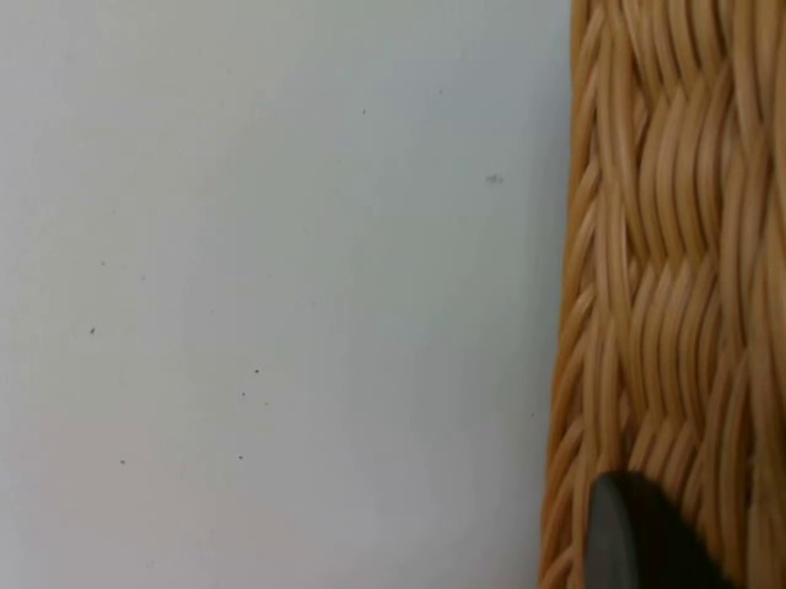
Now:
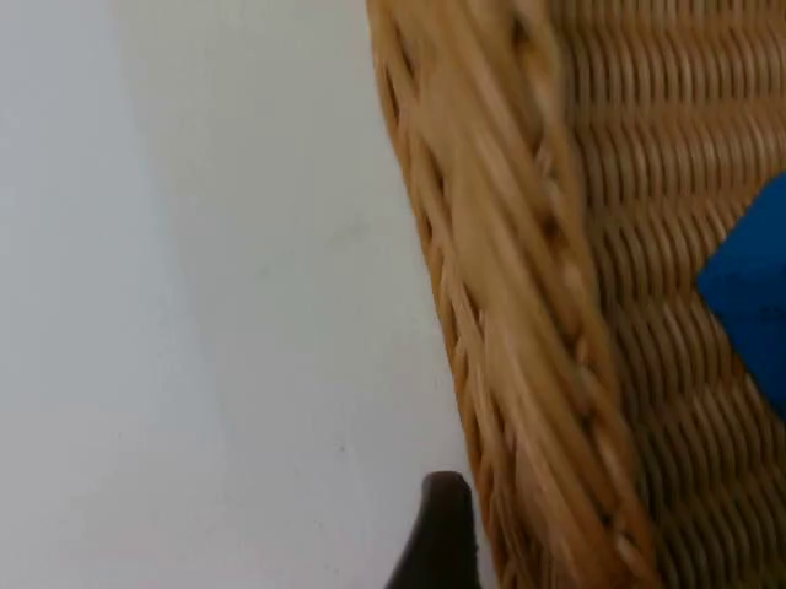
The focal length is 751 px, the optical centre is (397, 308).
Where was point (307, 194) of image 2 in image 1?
out of view
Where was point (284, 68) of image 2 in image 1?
out of view
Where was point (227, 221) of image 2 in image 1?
out of view
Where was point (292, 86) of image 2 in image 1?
out of view
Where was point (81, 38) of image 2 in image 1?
out of view
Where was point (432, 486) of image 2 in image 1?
on the gripper
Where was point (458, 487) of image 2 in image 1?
on the gripper
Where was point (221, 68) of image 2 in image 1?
out of view
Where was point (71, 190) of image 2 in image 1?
out of view
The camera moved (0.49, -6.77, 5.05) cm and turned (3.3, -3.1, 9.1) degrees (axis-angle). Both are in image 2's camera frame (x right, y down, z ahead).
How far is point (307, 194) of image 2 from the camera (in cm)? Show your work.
Match in image 1: out of view, so can't triangulate
Estimated depth ≈ 16.2 cm
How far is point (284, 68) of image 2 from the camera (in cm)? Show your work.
Match in image 1: out of view, so can't triangulate
Estimated depth ≈ 16.6 cm
